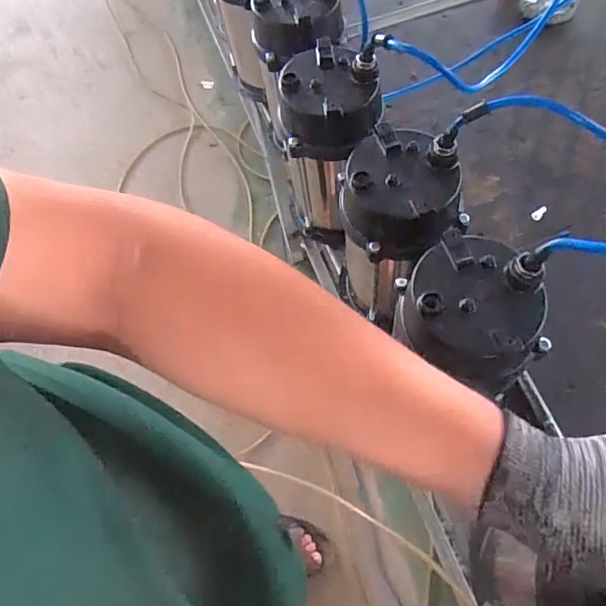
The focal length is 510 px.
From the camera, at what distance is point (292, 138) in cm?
55.0

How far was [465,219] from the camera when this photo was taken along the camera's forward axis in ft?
1.621

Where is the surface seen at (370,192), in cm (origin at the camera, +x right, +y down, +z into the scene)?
(6.4, -10.7, 47.0)

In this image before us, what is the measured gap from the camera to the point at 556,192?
0.733 meters

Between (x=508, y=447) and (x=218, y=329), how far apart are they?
169 mm

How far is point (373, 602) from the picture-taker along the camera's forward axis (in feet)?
4.218

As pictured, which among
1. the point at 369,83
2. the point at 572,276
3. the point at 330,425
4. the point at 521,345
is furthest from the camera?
the point at 572,276

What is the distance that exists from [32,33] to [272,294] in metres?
2.219

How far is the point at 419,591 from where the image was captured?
1241mm

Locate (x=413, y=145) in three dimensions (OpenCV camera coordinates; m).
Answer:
(0.109, -0.157, 0.476)

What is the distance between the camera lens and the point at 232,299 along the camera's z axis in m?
0.295

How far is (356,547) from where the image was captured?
1322 millimetres

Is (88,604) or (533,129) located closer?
(88,604)

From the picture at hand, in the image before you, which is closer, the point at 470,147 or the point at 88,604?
the point at 88,604

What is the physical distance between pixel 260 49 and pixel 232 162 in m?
1.174

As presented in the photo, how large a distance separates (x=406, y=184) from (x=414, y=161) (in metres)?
0.026

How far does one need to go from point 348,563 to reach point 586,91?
3.792ft

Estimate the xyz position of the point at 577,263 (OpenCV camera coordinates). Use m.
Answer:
(0.386, -0.059, 0.694)

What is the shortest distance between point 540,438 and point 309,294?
0.151 metres

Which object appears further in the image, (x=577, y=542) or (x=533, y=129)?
(x=533, y=129)

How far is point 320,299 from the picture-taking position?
1.008 ft

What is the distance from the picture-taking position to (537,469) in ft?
0.901

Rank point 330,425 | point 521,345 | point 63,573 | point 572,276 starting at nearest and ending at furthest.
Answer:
1. point 63,573
2. point 330,425
3. point 521,345
4. point 572,276
